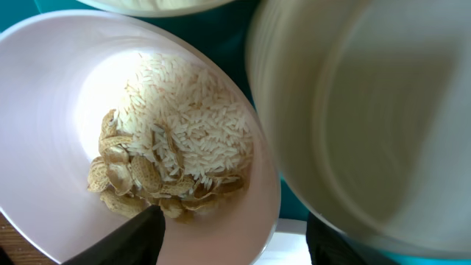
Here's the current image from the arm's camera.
What is the forward (approach-axis) distance from the jaw tips to the bowl at [57, 45]? -> about 2.0 centimetres
teleop check: sideways distance from claw to the bowl at [57, 45]? -> left: 6.4 centimetres
In image space from the wrist cam, does the gripper go up or down toward the bowl at [57, 45]? -> up
